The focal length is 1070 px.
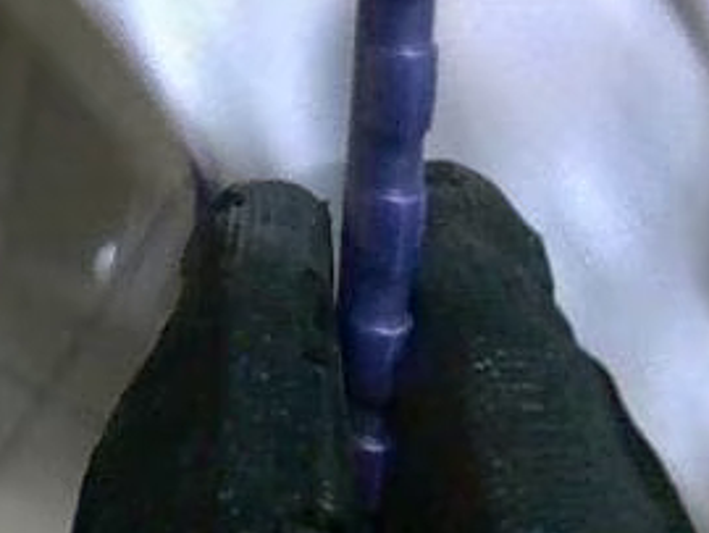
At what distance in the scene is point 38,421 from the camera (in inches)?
35.72

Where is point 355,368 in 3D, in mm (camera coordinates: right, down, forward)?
(0, 7, 77)

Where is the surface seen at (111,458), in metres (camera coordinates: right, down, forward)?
(-0.015, 0.012, 0.068)

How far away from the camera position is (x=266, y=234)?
7.7 cm

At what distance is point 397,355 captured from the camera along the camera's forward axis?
0.077 metres

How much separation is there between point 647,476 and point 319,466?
0.75 inches

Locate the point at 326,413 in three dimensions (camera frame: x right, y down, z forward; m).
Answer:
(-0.002, 0.009, 0.065)

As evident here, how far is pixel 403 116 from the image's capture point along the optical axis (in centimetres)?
7.3

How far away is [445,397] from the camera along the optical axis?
70 mm

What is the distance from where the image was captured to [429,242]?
0.266 feet

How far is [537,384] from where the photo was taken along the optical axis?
6.8 cm

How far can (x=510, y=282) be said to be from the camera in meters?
0.076

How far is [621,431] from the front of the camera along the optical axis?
0.067 m
